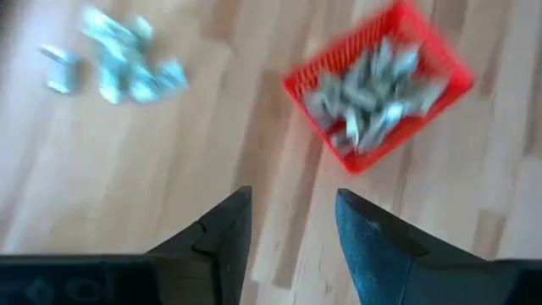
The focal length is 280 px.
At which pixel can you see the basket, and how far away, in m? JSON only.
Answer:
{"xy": [379, 97], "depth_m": 0.281}

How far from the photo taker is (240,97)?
314 mm

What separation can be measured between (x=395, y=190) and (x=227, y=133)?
0.651 feet

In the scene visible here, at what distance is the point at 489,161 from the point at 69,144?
476mm

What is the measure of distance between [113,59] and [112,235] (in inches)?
7.51

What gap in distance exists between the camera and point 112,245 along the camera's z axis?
29.4 cm

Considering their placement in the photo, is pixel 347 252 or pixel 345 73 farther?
pixel 345 73

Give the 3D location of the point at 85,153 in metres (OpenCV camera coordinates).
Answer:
(-0.210, -0.001, 0.304)

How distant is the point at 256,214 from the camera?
299 mm

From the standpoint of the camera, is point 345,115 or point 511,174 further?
point 511,174

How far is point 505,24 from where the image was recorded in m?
0.327

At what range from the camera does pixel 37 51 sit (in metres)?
0.316

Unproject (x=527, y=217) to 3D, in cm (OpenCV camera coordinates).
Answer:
(28.2, 6.9, 30.1)

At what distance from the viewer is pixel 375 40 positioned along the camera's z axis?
0.296 metres

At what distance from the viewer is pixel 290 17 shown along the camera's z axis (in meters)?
0.326

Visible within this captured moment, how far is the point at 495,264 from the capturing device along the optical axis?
4.0cm

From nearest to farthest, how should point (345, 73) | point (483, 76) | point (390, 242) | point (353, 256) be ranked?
point (390, 242) → point (353, 256) → point (345, 73) → point (483, 76)

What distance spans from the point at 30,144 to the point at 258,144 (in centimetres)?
25.7
